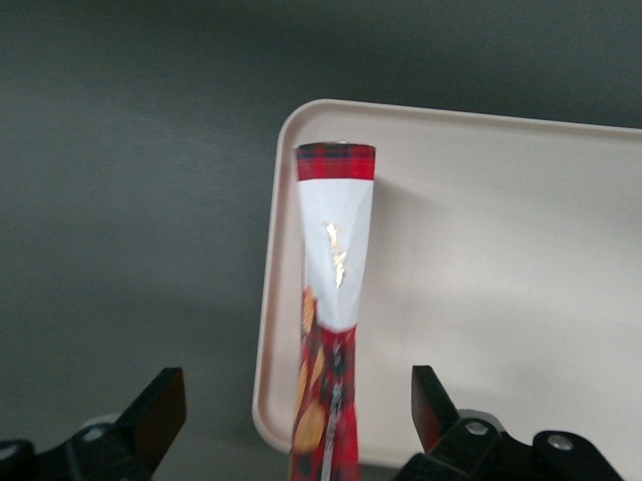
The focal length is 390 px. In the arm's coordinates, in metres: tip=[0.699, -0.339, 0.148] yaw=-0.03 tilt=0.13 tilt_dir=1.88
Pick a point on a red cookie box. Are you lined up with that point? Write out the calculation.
Red cookie box: at (333, 302)
Going straight down, the gripper lands at: (303, 345)
Gap right in the picture ≈ 0.016 m
Gap up in the picture ≈ 0.023 m
Picture right, in the arm's axes = (cos(yaw), sin(yaw)) = (cos(-0.03), sin(-0.03)) = (1.000, -0.030)
Picture up, in the arm's axes = (-sin(yaw), cos(yaw)) = (0.030, 1.000)
Move = gap right × picture right + gap up × picture up = 0.016 × (1.000, -0.030) + 0.023 × (0.030, 1.000) = (0.017, 0.023) m
Goal = tip + move = (0.699, -0.339) + (0.017, 0.023) = (0.716, -0.316) m
Distance to move = √(0.017² + 0.023²) = 0.029 m
Lined up (within 0.02 m)? 0.029 ≥ 0.02, so no
